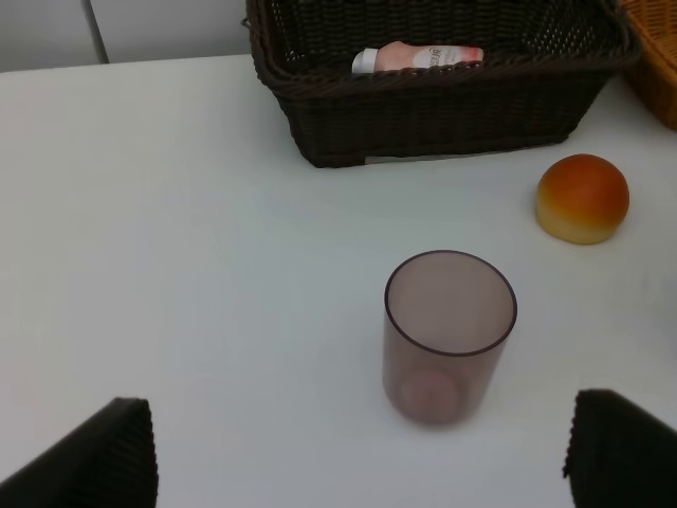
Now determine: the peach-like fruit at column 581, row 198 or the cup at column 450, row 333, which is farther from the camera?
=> the peach-like fruit
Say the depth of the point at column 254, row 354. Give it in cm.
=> 42 centimetres
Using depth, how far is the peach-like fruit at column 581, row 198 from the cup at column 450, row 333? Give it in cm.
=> 15 centimetres
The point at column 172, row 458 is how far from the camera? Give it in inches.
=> 15 inches
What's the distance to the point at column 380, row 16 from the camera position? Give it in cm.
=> 61 centimetres
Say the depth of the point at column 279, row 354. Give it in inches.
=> 17 inches
